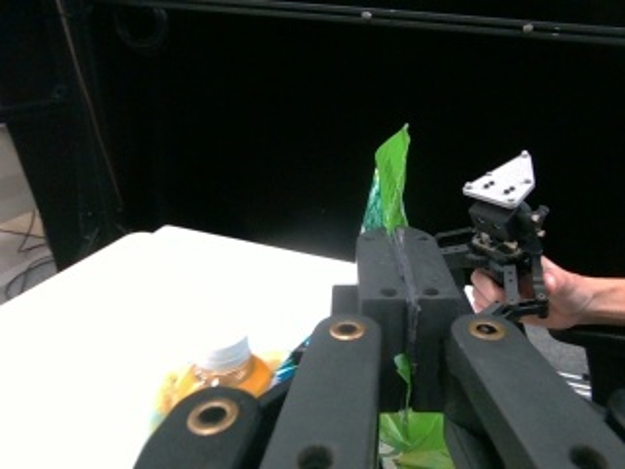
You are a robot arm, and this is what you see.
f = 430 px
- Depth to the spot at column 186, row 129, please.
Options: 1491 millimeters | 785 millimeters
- 1491 millimeters
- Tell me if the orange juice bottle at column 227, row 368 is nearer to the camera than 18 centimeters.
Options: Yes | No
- No
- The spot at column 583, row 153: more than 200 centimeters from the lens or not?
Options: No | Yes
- No
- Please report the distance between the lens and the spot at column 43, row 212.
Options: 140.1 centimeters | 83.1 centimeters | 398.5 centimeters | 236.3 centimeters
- 140.1 centimeters
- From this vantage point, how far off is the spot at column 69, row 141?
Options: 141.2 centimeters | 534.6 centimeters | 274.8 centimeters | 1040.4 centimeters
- 141.2 centimeters
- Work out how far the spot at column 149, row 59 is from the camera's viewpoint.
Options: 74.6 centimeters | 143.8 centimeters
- 143.8 centimeters
